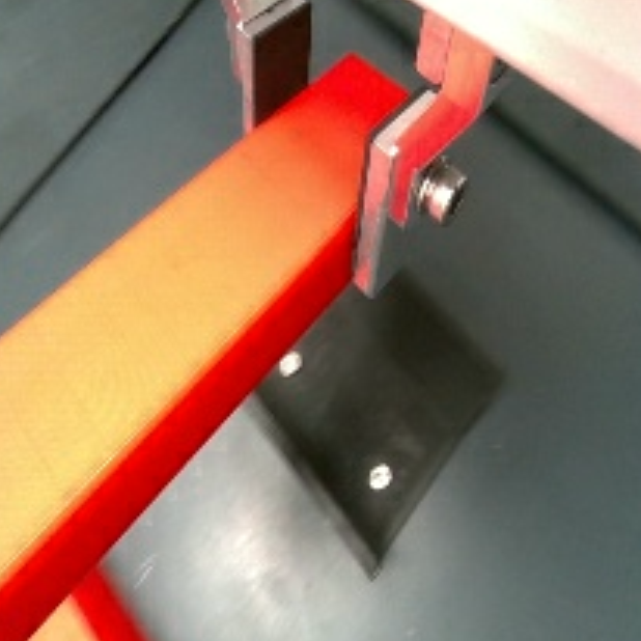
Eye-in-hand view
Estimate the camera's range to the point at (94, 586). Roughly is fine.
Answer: 0.28 meters.
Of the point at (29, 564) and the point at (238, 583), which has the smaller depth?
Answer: The point at (29, 564).
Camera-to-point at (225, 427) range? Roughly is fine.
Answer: 0.32 meters.
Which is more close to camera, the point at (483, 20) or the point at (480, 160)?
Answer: The point at (483, 20).
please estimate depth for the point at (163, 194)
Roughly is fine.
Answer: 0.36 meters.
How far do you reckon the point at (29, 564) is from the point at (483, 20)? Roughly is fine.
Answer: 0.11 meters.
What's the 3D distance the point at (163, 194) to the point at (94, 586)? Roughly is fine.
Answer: 0.21 meters.
